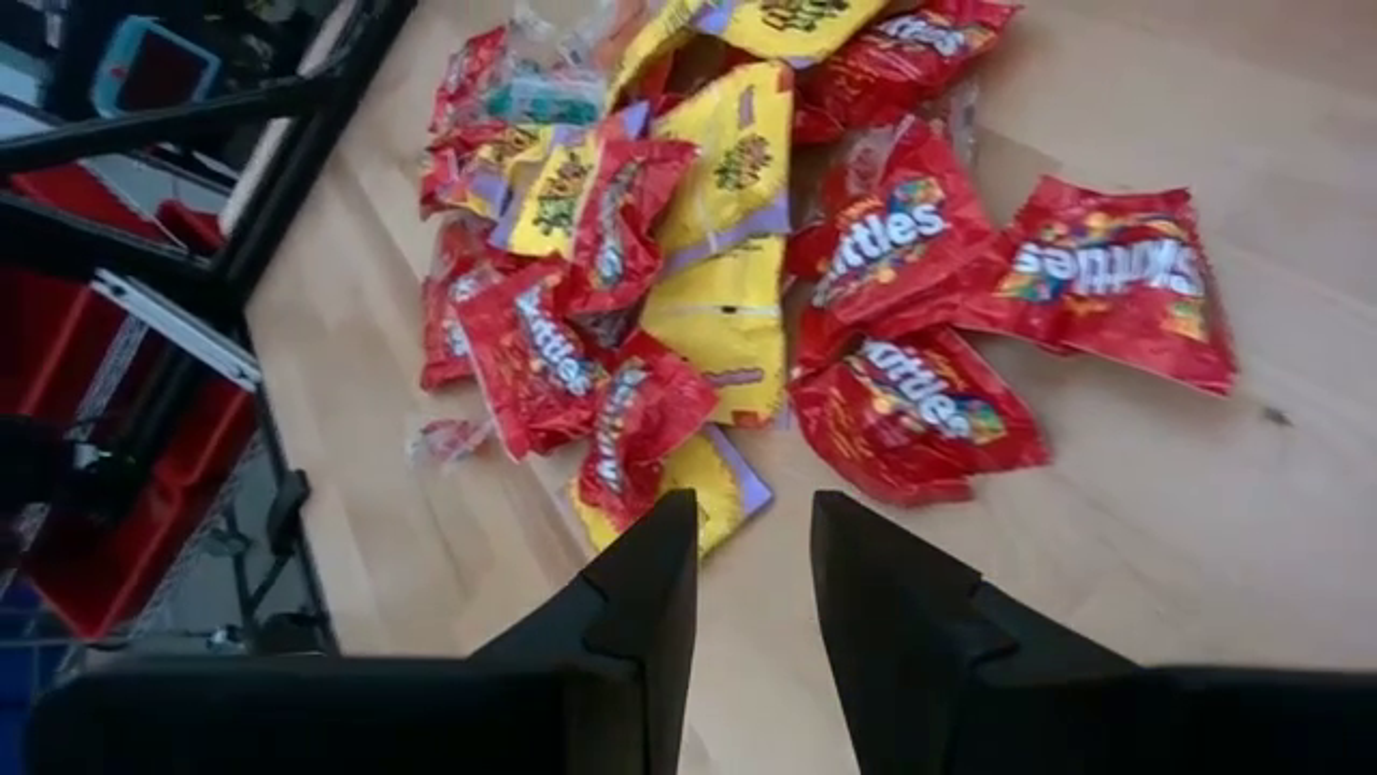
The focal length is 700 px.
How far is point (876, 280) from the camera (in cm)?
23.4
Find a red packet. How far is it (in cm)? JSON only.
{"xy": [538, 373], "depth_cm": 31.0}
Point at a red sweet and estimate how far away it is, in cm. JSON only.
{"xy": [1098, 278], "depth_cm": 19.3}
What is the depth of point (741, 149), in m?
0.259
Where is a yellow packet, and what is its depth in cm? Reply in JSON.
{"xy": [728, 205], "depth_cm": 25.9}
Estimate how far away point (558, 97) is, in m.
0.390
